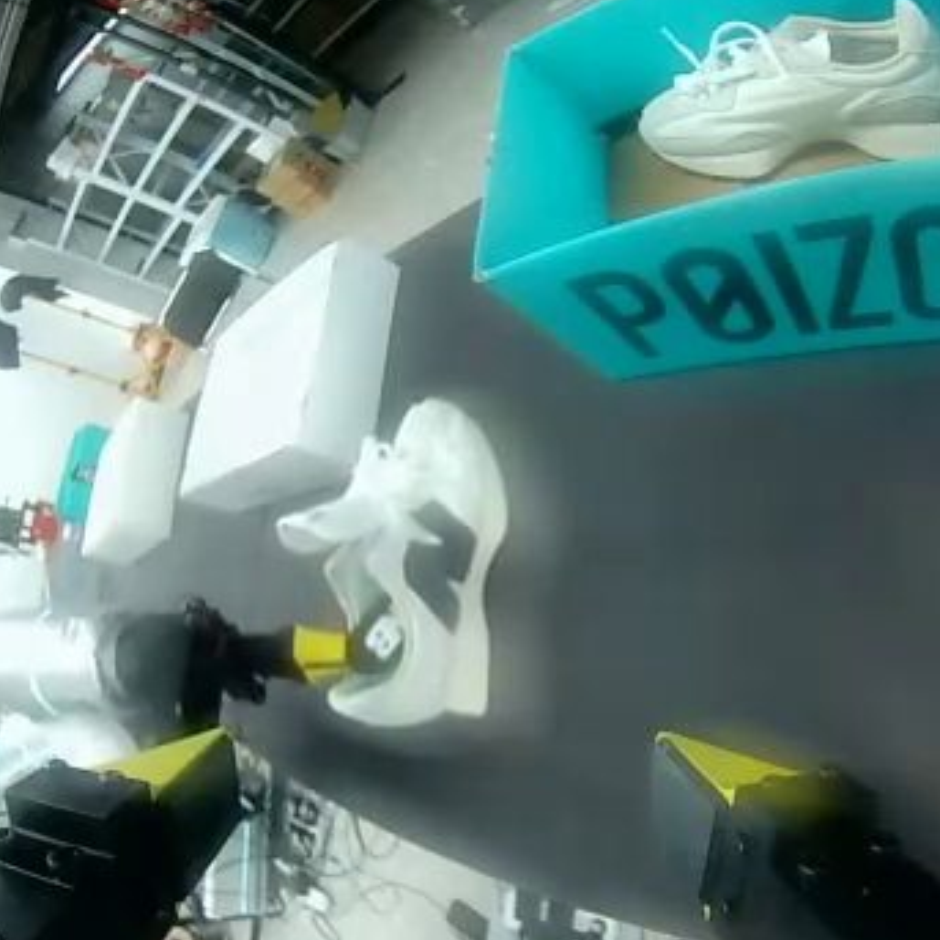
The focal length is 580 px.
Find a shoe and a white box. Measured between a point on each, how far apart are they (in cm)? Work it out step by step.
Shoe: pixel (409, 538), depth ≈ 45.0 cm
White box: pixel (294, 376), depth ≈ 62.3 cm
Offset in the image plane ≈ 23.1 cm
Depth offset = 62.3 − 45.0 = 17.3 cm
Total distance = √(offset in the image plane² + depth offset²) = √(23.1² + 17.3²) = 28.9 cm
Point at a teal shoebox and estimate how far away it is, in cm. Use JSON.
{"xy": [678, 278], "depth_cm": 28.9}
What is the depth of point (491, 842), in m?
0.425
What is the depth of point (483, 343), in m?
0.561
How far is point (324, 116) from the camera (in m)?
2.752
